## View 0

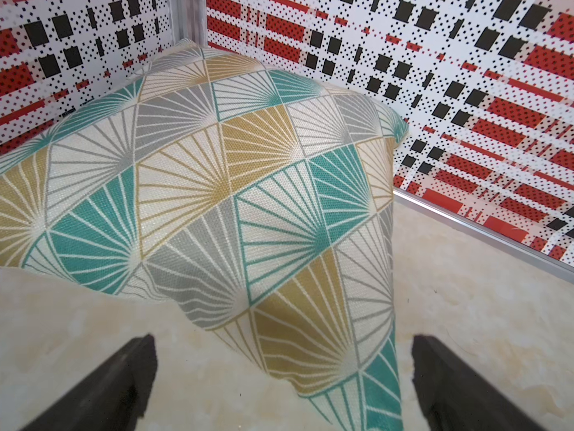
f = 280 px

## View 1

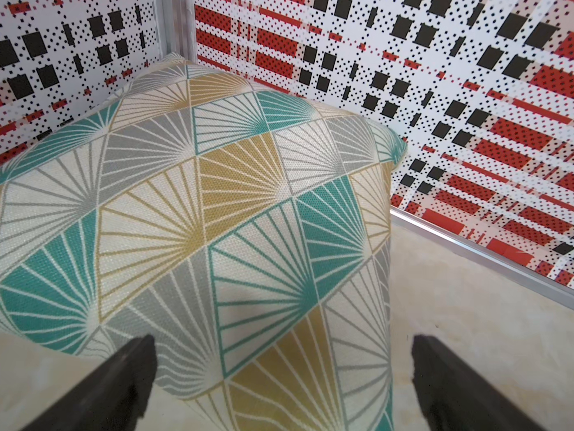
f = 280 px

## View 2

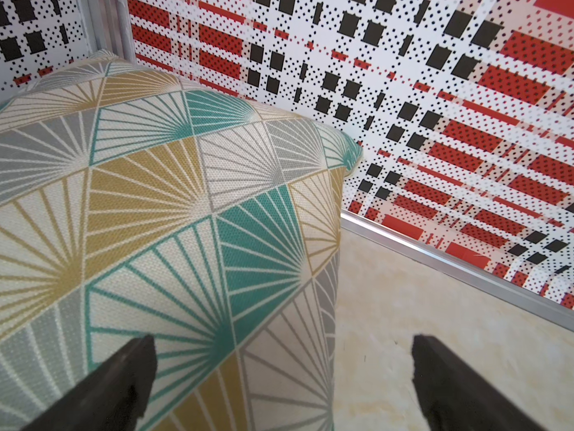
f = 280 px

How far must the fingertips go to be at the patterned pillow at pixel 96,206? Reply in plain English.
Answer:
The fingertips are 133 millimeters from the patterned pillow at pixel 96,206.
